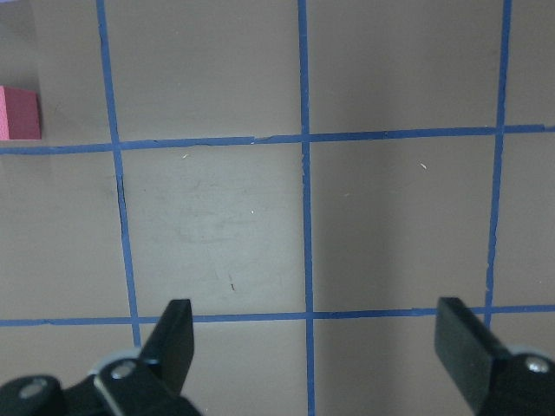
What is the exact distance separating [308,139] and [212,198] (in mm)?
145

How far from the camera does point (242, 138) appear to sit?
50.8 cm

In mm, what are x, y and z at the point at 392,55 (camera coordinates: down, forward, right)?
(-181, 486, 129)

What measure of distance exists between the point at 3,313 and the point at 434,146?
0.620 m

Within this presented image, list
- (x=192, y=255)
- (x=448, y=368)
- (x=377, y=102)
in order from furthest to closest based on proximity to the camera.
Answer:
(x=192, y=255) > (x=377, y=102) > (x=448, y=368)

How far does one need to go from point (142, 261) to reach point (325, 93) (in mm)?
323

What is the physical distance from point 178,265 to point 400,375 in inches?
13.46

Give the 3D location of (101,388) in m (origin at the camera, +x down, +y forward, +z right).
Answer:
(0.041, 0.092, -0.042)

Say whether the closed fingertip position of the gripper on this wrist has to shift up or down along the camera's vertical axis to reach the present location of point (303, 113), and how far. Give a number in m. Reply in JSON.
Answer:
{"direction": "up", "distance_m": 0.153}

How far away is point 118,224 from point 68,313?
14.9 centimetres

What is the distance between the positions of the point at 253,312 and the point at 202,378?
0.125 metres

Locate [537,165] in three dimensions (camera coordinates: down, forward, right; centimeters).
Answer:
(-5.2, 50.6, 31.6)

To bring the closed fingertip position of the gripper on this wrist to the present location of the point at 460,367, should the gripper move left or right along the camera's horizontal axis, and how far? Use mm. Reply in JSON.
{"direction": "right", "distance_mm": 42}

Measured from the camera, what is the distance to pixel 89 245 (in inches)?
21.23

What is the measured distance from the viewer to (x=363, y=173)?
0.513 meters

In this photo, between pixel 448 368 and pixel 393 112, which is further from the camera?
pixel 393 112

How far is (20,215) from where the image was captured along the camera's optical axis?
1.749ft

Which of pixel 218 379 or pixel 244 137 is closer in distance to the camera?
pixel 244 137

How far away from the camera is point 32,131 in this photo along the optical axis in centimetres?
49.6

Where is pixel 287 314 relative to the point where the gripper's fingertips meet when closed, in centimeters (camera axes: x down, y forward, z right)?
(10.7, 39.2, -0.8)

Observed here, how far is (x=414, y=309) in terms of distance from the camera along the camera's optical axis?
545 millimetres

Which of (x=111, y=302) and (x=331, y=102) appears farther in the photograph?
(x=111, y=302)

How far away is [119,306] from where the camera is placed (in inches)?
21.84

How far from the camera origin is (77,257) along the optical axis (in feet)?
1.781

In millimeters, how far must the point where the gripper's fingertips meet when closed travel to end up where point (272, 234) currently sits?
373

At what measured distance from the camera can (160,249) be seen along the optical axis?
53.8cm

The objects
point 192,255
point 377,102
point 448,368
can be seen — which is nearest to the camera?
point 448,368
